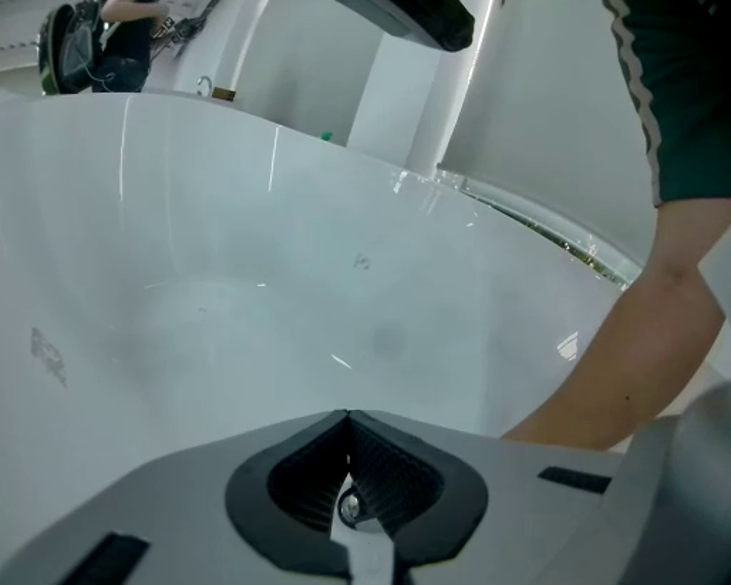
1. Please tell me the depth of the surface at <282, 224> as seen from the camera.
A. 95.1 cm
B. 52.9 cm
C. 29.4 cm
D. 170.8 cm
B.
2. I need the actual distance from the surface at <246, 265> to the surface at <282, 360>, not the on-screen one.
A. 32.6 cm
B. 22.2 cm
A.
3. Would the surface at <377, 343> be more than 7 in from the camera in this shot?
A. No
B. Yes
B.
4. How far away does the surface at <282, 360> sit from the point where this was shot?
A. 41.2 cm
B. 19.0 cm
A.
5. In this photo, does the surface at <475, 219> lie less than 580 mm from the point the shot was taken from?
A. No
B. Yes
B.
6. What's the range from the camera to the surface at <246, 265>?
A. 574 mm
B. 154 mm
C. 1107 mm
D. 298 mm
A.
